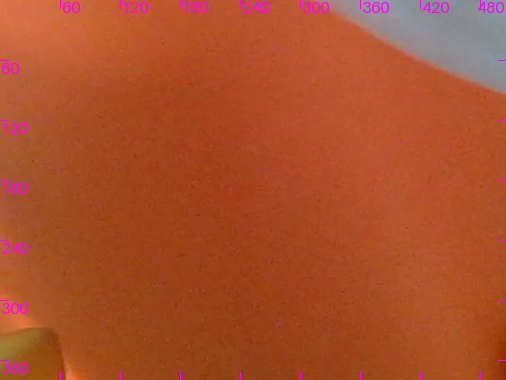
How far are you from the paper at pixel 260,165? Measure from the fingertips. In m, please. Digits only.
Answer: 0.032
